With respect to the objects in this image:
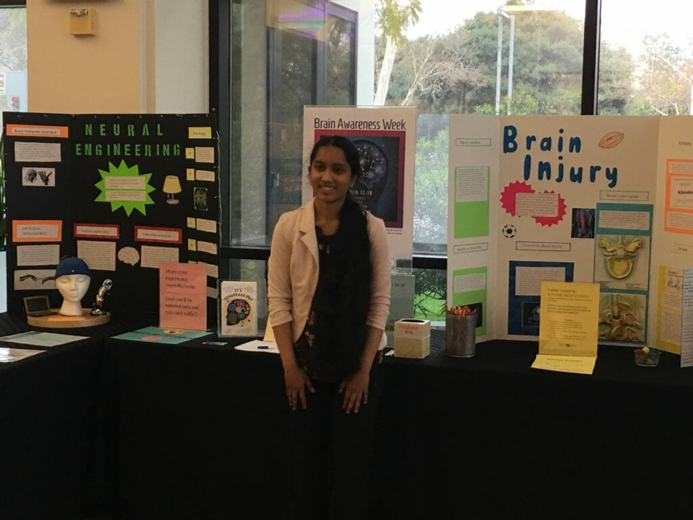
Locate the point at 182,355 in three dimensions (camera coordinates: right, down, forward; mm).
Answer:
(-592, 345, 2881)

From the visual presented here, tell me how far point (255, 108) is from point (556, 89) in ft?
4.66

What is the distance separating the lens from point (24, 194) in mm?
3412

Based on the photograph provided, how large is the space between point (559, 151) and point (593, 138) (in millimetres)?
128

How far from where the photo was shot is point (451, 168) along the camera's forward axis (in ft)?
9.41

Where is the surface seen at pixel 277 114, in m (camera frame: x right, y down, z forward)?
(-0.33, -0.70, 3.85)

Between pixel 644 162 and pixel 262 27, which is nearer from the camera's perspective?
pixel 644 162

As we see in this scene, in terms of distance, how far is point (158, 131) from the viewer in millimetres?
3385

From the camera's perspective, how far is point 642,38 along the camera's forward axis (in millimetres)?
3305

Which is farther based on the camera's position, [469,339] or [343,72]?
[343,72]

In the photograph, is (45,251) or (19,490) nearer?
(19,490)

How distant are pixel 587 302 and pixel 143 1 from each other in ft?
7.66

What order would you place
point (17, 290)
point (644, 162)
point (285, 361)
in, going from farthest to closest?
point (17, 290) → point (644, 162) → point (285, 361)

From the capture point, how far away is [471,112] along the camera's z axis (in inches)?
140

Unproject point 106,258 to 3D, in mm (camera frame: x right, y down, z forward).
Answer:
(-1046, -4, 3480)

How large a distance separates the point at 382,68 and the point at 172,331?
1.52 m

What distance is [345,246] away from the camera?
7.69 ft

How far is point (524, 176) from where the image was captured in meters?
2.95

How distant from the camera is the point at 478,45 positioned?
11.5 ft

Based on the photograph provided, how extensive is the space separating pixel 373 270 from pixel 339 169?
0.32 m

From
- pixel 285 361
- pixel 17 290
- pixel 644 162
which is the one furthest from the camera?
pixel 17 290

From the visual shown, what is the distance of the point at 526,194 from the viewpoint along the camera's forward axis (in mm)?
2955

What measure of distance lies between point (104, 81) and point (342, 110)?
129 cm
